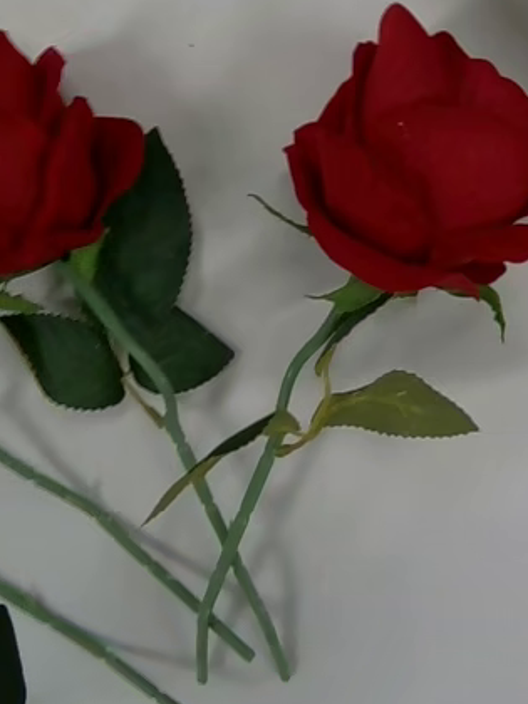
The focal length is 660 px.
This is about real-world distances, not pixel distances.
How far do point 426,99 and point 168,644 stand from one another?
0.29m

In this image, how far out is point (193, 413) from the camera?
0.28 meters

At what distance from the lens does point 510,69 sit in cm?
20.9

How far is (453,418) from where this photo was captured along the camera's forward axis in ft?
0.72

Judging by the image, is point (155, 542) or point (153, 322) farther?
point (155, 542)

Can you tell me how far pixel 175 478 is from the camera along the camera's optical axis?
0.966 ft

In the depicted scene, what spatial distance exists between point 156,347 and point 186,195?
59 millimetres

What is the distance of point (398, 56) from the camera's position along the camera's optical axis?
0.535 feet

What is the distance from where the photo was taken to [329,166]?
176 millimetres

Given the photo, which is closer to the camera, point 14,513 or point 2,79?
point 2,79

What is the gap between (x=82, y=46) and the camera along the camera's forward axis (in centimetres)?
21.7

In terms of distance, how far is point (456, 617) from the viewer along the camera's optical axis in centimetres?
32.0

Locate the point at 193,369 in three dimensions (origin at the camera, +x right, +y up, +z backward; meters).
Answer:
(-0.027, -0.006, -0.262)

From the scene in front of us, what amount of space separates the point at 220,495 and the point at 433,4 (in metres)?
0.21

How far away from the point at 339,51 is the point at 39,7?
10.1 cm

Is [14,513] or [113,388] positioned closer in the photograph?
[113,388]

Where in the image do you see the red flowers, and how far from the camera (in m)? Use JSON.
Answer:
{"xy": [429, 156], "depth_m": 0.163}

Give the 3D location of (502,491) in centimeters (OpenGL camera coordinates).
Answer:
(10.3, -6.0, -28.5)
